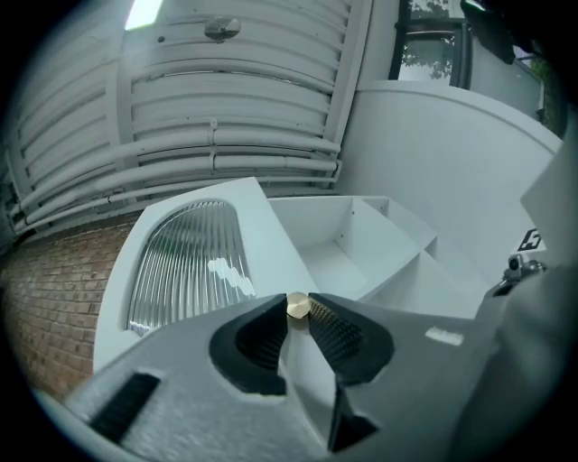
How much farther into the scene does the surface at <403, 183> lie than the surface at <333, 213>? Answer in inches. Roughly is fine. That's about 11 inches.
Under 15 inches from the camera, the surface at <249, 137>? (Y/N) N.
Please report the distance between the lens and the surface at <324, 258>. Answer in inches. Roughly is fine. Depth: 22 inches.
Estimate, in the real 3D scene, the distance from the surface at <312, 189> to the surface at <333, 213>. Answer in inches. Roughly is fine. Straight line: 34 inches.
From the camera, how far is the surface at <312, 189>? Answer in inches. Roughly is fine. 52 inches from the camera.
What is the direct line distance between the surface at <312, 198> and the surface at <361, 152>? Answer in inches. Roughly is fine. The distance is about 40 inches.
